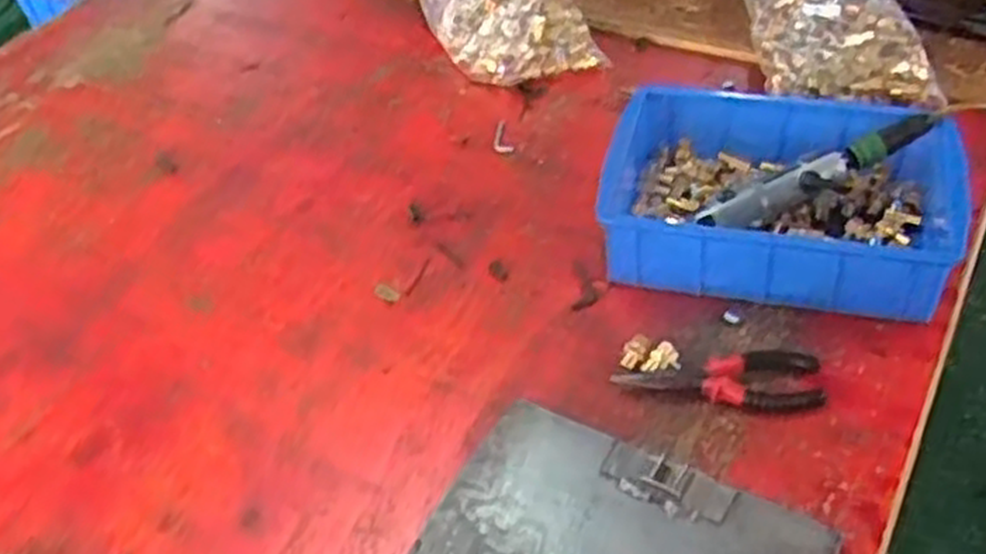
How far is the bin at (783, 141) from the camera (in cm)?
82.4
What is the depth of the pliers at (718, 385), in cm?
72.2
